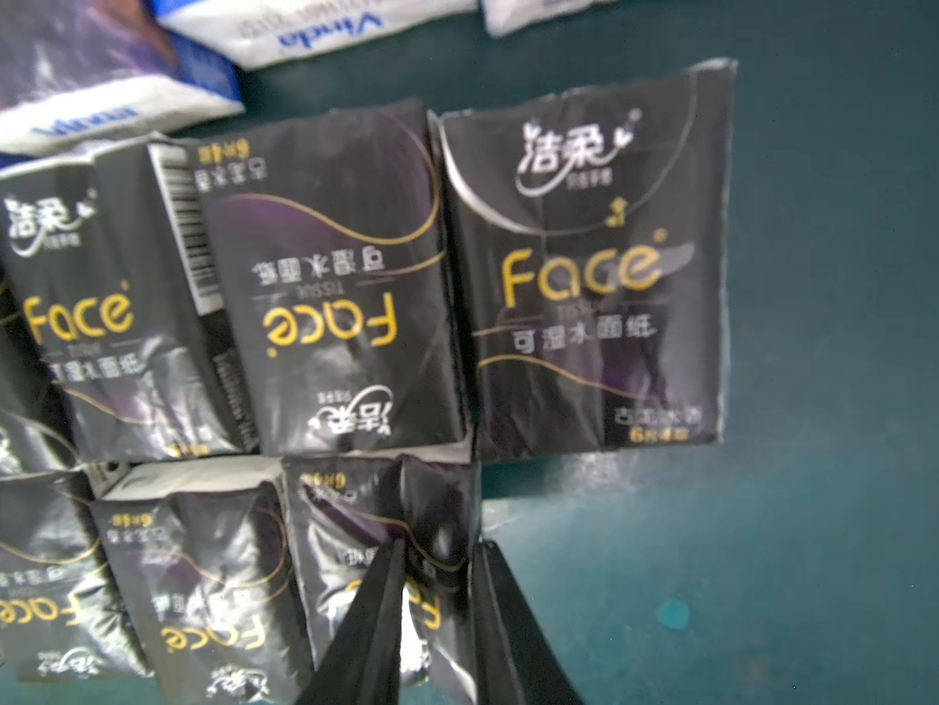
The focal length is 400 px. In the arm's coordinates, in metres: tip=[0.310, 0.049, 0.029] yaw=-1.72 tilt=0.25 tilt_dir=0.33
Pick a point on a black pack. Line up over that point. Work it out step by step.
Black pack: at (590, 174)
Where the gripper would land: (423, 573)
Offset right in the image ≈ 0.028 m
Offset up in the image ≈ 0.082 m
Image right, in the arm's axes = (cos(yaw), sin(yaw)) = (cos(-1.72), sin(-1.72)) = (-0.149, -0.989)
Image up, in the arm's axes = (-sin(yaw), cos(yaw)) = (0.989, -0.149)
Move = offset right × image right + offset up × image up = 0.028 × (-0.149, -0.989) + 0.082 × (0.989, -0.149) = (0.077, -0.040) m
Target = tip + move = (0.310, 0.049) + (0.077, -0.040) = (0.387, 0.009) m
Length of the move = √(0.077² + (-0.040)²) = 0.087 m
Lined up before the move (within 0.02 m)? 0.087 ≥ 0.02, so no
